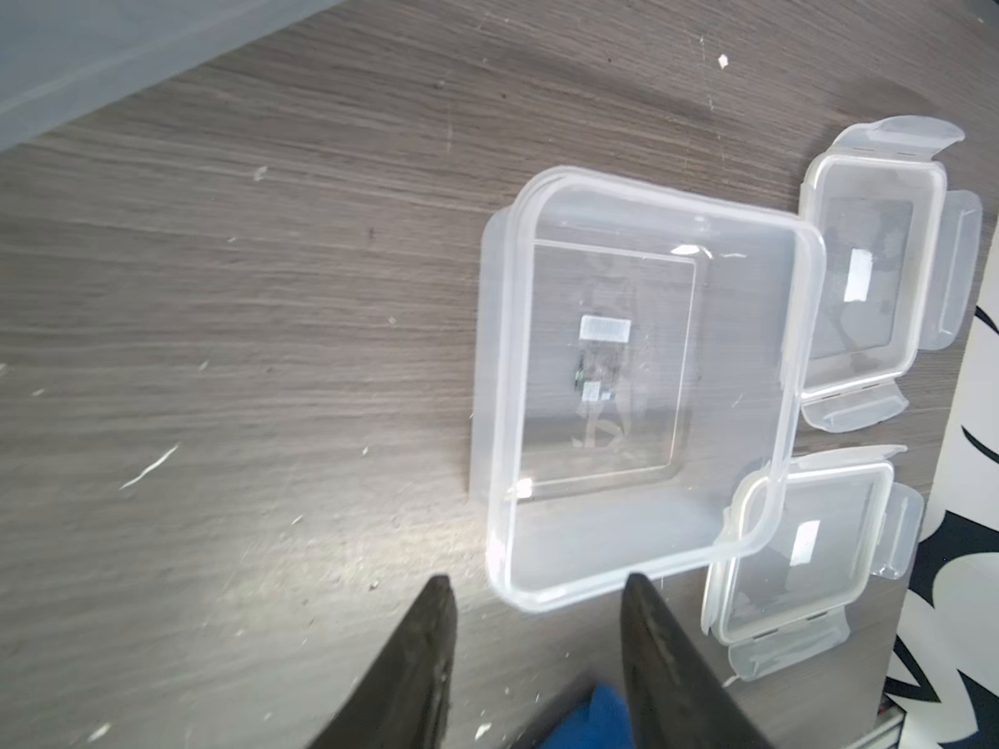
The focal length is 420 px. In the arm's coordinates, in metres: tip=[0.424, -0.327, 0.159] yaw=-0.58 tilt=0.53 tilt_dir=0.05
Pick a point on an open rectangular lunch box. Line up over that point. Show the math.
Open rectangular lunch box: pixel (633, 392)
Where the gripper would land: (413, 426)
Gap right in the picture ≈ 0.138 m
Gap up in the picture ≈ 0.003 m
Picture right, in the arm's axes = (cos(yaw), sin(yaw)) = (cos(-0.58), sin(-0.58)) = (0.836, -0.548)
Picture up, in the arm's axes = (-sin(yaw), cos(yaw)) = (0.548, 0.836)
Move = gap right × picture right + gap up × picture up = 0.138 × (0.836, -0.548) + 0.003 × (0.548, 0.836) = (0.117, -0.073) m
Goal = tip + move = (0.424, -0.327) + (0.117, -0.073) = (0.541, -0.400) m
Distance to move = √(0.117² + (-0.073)²) = 0.138 m
Already lined up (within 0.02 m)? 0.138 ≥ 0.02, so no
